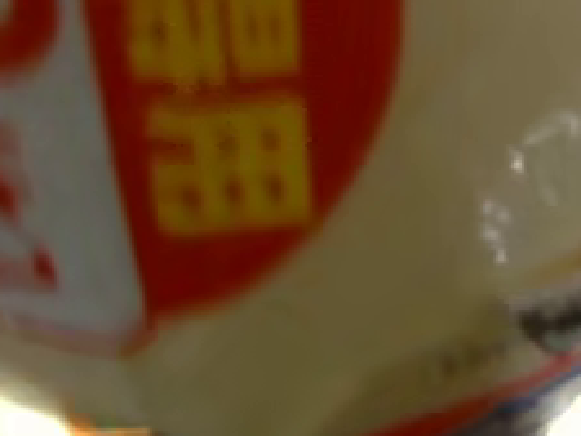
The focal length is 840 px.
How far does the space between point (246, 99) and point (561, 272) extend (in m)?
0.030

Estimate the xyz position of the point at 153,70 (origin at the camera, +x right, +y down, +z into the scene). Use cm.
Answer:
(-1.0, -1.1, 6.2)

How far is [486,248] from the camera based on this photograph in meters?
0.070

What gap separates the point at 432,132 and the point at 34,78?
0.102ft

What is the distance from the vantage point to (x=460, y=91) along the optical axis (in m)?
0.064

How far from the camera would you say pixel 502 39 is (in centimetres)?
6.4

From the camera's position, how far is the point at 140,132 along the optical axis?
0.065 metres

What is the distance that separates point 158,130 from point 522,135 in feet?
0.096

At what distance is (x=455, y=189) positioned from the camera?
0.222 feet

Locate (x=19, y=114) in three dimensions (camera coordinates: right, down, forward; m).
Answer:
(-0.021, -0.008, 0.067)

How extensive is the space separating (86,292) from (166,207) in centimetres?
1.2

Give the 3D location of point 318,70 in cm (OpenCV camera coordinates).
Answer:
(0.2, -1.1, 6.2)

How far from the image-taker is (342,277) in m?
0.069

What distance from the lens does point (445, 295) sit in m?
0.070

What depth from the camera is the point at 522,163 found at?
6.8 centimetres

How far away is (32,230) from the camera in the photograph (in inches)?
2.85

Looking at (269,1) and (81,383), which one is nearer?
(269,1)
